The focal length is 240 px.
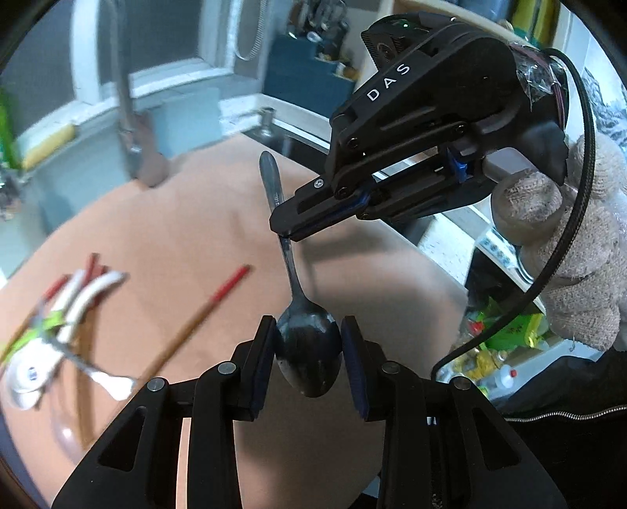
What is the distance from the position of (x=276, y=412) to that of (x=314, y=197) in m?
0.145

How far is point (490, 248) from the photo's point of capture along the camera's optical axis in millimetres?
695

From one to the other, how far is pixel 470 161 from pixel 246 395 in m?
0.123

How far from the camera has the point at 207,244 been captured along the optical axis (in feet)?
0.702

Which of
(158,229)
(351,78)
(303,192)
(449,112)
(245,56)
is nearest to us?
(449,112)

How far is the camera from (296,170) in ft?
0.982

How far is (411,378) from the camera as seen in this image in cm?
6.7

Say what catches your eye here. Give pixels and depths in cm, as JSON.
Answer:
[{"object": "red-tipped chopstick", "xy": [203, 309], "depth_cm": 17.7}]

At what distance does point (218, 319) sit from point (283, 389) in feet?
0.241

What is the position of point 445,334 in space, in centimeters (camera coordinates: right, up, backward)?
(13.9, -7.7, -20.9)

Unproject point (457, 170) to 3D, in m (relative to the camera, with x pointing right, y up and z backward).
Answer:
(0.068, 0.040, -0.090)

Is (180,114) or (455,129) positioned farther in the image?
(180,114)

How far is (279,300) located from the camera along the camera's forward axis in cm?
19.6

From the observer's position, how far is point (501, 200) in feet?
0.247

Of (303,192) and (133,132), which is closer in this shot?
(303,192)

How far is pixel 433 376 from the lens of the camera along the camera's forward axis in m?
0.179

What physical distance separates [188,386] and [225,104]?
1.834 feet

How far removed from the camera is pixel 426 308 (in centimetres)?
22.4
